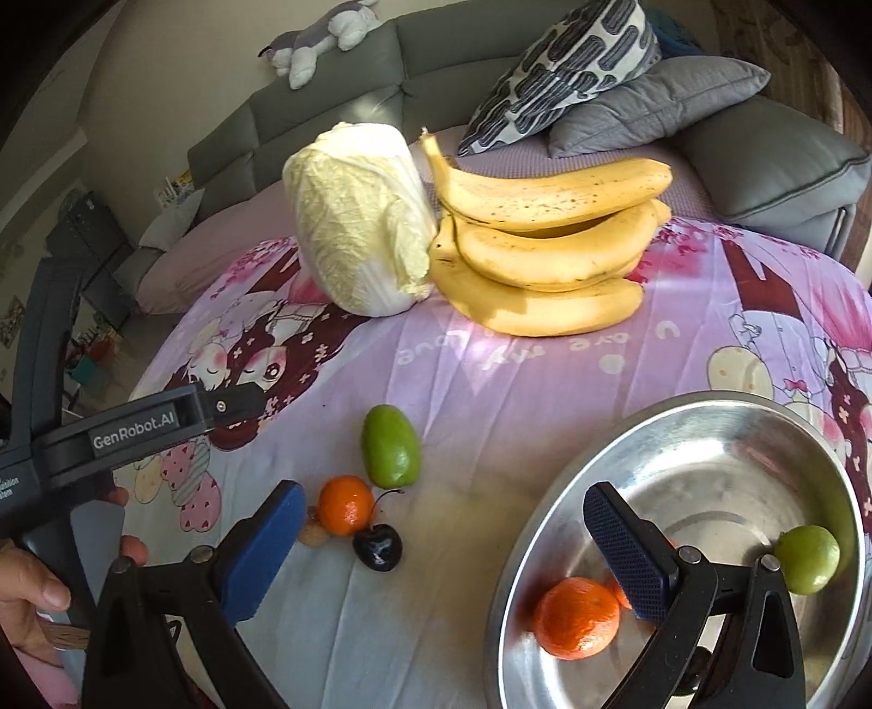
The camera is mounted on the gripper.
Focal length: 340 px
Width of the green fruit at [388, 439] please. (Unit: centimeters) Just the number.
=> 3.4
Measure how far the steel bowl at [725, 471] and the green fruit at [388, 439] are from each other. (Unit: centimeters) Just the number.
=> 20.5
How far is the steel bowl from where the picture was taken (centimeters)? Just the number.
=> 13.9
